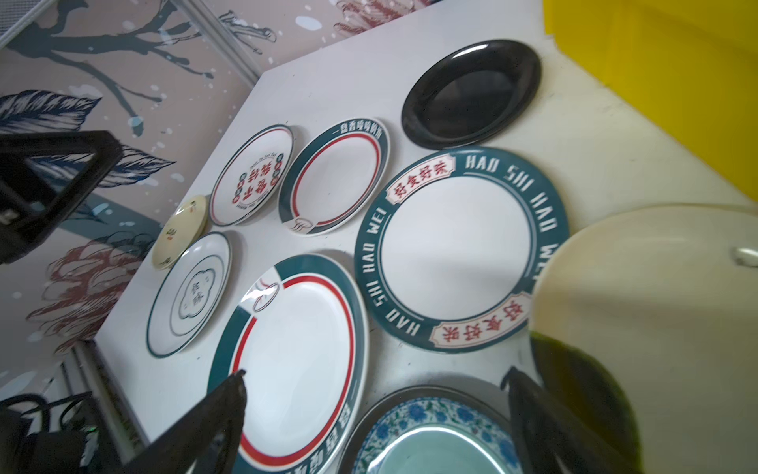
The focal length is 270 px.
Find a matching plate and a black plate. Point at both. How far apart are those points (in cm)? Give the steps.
Matching plate: pixel (464, 226), depth ≈ 24.4 cm
Black plate: pixel (475, 91), depth ≈ 30.6 cm
Difference across the image ≈ 15.0 cm
Depth difference = 30.6 − 24.4 = 6.2 cm
Distance = √(difference across the image² + depth difference²) = √(15.0² + 6.2²) = 16.2 cm
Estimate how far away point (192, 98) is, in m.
0.68
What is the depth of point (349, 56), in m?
0.52
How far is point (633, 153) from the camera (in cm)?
20.2
